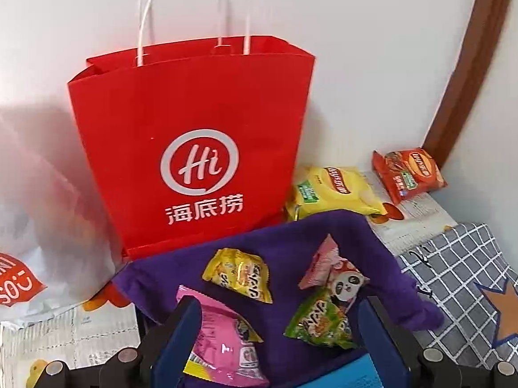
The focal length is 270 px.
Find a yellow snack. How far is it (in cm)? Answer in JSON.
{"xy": [243, 272], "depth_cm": 32.4}
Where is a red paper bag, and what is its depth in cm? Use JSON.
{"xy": [191, 136], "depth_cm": 24.6}
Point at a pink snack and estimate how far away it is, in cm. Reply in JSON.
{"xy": [223, 355], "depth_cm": 23.3}
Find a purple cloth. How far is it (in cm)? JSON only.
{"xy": [290, 363], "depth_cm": 28.4}
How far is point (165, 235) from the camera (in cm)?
32.6
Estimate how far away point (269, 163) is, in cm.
31.0
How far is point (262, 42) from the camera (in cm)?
28.2
